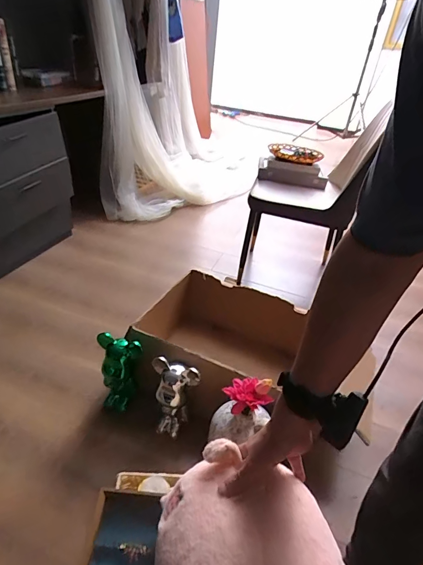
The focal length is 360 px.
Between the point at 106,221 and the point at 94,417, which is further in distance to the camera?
the point at 106,221

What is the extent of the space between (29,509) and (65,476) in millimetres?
101

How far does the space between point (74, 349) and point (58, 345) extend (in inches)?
2.61

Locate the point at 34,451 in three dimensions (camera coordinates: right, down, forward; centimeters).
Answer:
(-47.8, 45.5, 96.3)

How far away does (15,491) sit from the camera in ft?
2.877

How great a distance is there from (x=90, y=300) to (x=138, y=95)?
1.728 metres

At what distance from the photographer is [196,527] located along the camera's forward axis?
1.470 feet

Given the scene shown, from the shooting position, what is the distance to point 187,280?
131.2 cm

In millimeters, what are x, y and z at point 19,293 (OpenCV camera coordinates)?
(-812, 45, 1511)

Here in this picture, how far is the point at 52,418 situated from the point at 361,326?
963mm

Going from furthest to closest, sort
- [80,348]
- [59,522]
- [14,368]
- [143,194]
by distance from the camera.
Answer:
1. [143,194]
2. [80,348]
3. [14,368]
4. [59,522]

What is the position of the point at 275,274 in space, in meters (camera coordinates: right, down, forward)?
(0.360, -0.045, 2.018)

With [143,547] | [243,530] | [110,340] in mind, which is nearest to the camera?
[243,530]

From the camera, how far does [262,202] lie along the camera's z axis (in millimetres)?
1517

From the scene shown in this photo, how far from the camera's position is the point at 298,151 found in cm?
166.2

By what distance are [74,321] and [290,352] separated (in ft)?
2.855

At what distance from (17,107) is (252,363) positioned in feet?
4.305

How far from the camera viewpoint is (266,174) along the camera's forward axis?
5.390 ft

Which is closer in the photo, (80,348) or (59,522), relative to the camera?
(59,522)

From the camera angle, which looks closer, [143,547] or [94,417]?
[143,547]

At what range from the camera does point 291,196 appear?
1.583m

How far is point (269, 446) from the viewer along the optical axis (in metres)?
0.455

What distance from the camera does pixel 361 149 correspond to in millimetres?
1521
